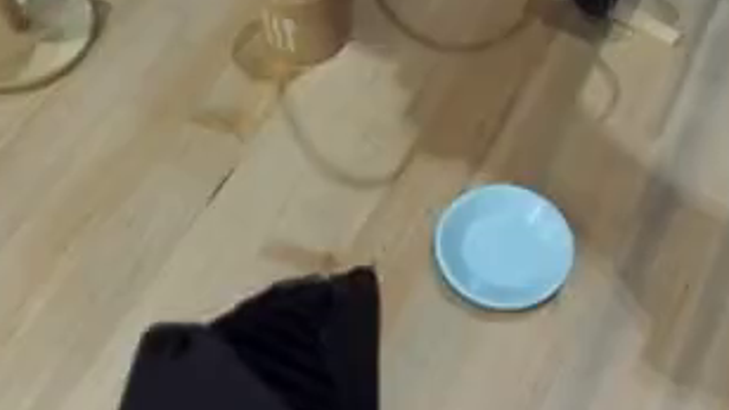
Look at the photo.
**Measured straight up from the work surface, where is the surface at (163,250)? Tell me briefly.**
Measured up from the work surface, the surface at (163,250) is at 0.0 cm.

